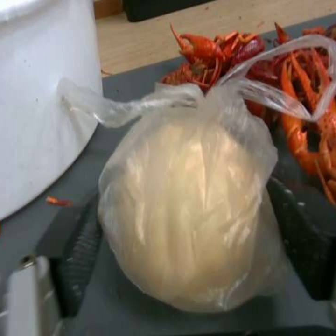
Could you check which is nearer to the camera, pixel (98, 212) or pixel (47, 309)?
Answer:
Pixel (47, 309).
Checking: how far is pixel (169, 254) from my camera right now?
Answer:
Around 8.5 cm.
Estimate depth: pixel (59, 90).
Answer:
Around 13.6 cm.
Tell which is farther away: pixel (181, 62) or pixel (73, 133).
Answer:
Pixel (181, 62).
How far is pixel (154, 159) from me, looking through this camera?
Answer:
Around 9.4 cm.
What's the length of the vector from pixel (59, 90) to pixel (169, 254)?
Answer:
Around 10.3 cm.
